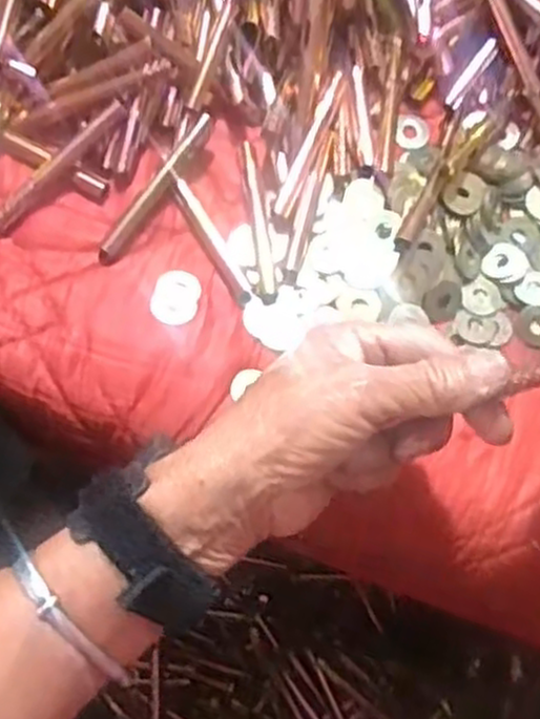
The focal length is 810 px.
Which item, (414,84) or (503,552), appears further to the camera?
(414,84)

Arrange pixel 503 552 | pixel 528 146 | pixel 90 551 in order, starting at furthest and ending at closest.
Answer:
1. pixel 528 146
2. pixel 503 552
3. pixel 90 551

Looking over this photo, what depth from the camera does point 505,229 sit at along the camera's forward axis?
447 millimetres

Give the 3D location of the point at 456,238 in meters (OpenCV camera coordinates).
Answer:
(0.098, -0.063, 0.430)

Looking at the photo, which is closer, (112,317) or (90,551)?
(90,551)

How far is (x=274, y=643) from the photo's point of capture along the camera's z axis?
715 mm

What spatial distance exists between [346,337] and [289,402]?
4.6cm

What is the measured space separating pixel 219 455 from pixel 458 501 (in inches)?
5.98

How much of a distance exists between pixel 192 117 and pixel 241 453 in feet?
0.698

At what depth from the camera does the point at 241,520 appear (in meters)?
0.307

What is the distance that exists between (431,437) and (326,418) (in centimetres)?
6.1

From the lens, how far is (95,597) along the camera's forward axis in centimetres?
29.1

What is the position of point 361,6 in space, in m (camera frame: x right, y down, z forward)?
(0.051, -0.196, 0.461)

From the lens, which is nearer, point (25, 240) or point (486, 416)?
point (486, 416)

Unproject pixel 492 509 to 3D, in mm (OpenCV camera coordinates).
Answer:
(109, 74, 397)

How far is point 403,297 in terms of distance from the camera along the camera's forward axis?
422 millimetres

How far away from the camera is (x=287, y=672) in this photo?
2.275 ft

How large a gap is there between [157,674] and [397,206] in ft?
1.616

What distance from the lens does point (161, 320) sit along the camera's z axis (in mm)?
408

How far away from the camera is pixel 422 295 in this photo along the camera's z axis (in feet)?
1.391

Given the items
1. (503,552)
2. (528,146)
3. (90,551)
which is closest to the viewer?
(90,551)

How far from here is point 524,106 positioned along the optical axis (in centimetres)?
46.8

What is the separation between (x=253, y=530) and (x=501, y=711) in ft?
1.852
